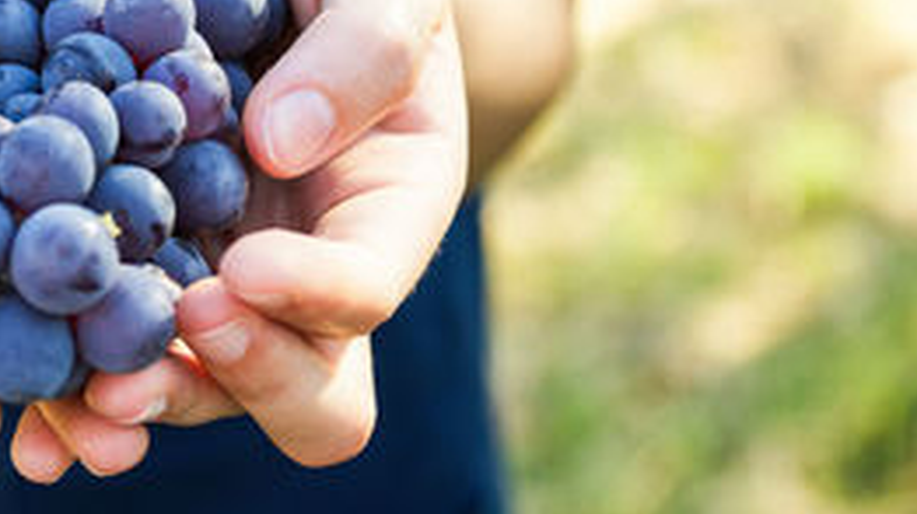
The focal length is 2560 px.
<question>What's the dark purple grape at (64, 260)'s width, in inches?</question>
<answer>About 0.7 inches.</answer>
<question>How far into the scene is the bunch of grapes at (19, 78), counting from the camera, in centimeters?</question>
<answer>The depth is 49.1 centimeters.</answer>
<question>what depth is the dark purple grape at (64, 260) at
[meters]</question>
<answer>I'd estimate 0.443 meters.</answer>
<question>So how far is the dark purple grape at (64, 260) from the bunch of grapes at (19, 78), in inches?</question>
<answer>The distance is about 2.3 inches.</answer>
